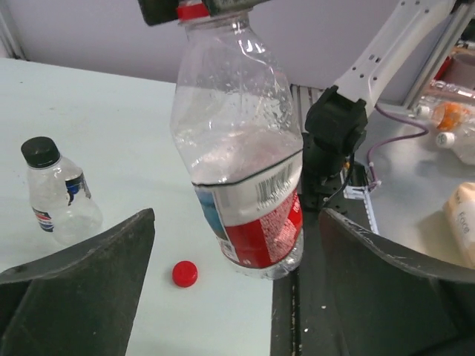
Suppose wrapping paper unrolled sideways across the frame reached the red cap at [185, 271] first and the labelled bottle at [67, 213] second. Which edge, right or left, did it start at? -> Right.
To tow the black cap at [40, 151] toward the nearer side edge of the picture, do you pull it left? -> Yes.
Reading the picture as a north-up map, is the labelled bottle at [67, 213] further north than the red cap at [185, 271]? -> Yes.
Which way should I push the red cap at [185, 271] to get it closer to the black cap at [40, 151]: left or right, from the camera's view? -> Left.
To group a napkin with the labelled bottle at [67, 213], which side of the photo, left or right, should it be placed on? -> Left.
